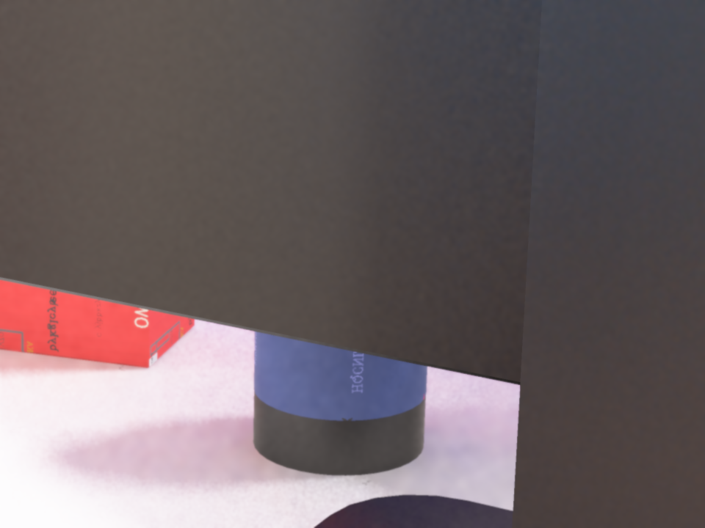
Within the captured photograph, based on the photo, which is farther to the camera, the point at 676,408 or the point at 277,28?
the point at 277,28

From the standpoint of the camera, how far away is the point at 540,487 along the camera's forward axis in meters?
0.351

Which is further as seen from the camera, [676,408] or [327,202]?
[327,202]

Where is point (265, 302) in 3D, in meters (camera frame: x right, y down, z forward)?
(-0.016, 0.007, 0.399)

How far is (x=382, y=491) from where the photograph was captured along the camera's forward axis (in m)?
0.525

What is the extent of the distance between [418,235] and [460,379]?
0.743ft

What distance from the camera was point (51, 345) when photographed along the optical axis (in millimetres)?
609

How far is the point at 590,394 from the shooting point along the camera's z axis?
0.343 meters

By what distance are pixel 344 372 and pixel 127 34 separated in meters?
0.151

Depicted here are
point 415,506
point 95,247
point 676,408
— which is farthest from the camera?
point 415,506

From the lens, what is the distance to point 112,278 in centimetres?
41.4

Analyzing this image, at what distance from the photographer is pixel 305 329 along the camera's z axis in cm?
39.7

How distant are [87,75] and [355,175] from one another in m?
0.059

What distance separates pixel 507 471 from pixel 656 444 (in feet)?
0.661

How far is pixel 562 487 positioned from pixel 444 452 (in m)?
0.202

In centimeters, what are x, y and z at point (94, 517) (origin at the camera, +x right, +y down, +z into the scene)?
(-6.2, 6.1, 50.5)

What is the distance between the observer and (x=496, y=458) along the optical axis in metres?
0.547

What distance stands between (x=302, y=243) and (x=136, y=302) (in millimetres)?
41

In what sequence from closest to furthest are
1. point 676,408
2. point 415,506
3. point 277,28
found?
1. point 676,408
2. point 277,28
3. point 415,506

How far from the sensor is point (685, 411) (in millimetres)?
336

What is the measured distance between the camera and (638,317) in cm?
33.5

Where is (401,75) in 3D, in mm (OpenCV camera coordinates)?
(9, -33, 374)
